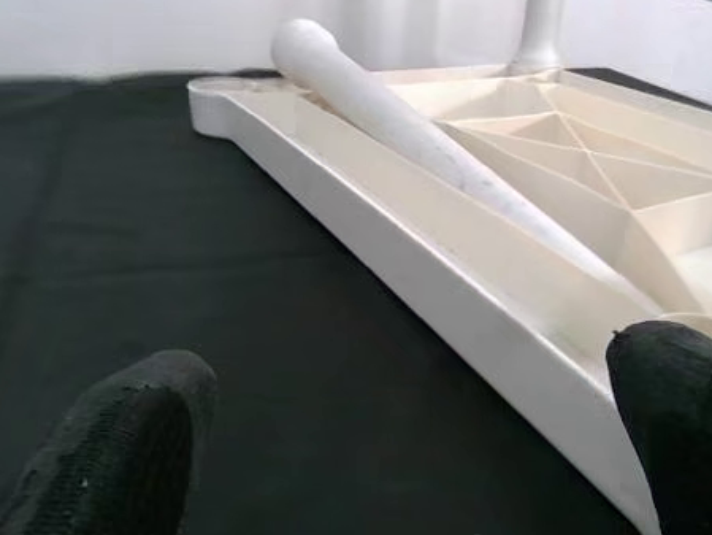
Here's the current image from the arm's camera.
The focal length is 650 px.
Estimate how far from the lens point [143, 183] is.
39.0 cm.
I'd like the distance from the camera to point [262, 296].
28.4 cm.
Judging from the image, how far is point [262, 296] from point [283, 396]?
6.8 cm.
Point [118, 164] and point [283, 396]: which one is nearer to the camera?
Point [283, 396].
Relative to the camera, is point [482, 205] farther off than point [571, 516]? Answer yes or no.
Yes.
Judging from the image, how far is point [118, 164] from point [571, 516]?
34.7 cm.
